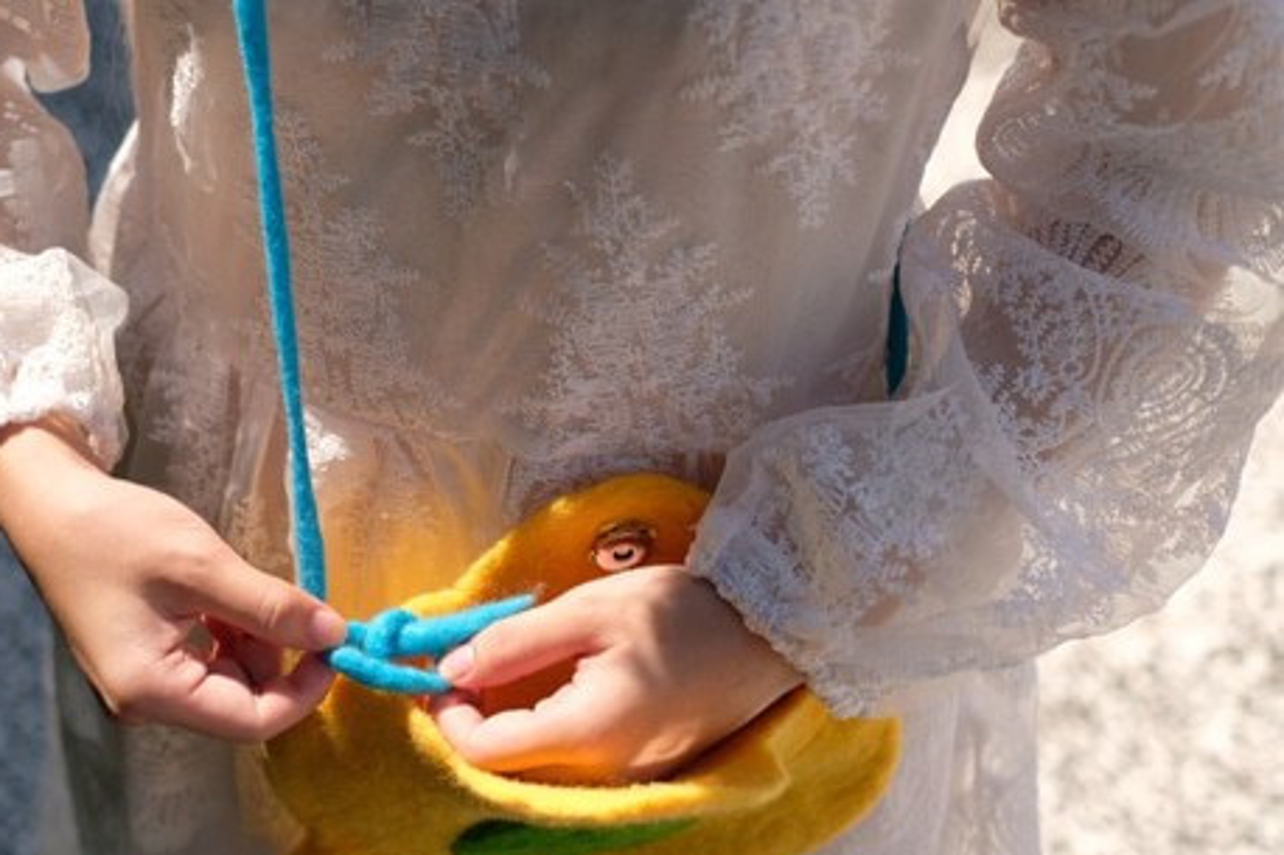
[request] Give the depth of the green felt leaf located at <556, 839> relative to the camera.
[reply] around 0.695 meters
